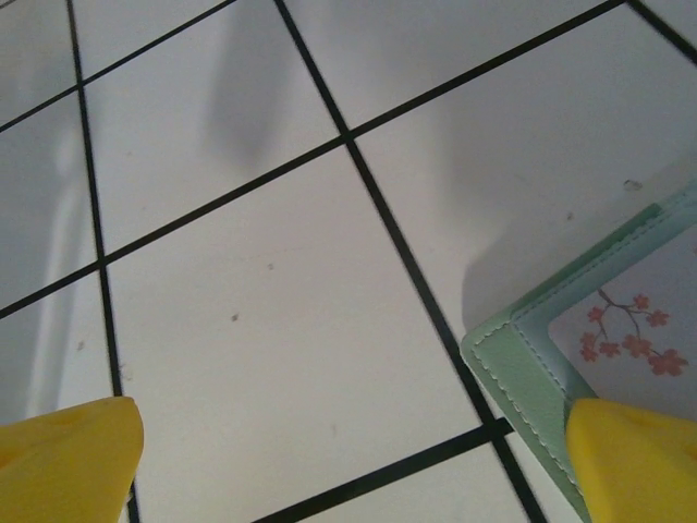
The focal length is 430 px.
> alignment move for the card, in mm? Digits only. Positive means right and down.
(61, -15)
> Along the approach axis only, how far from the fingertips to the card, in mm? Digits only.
10
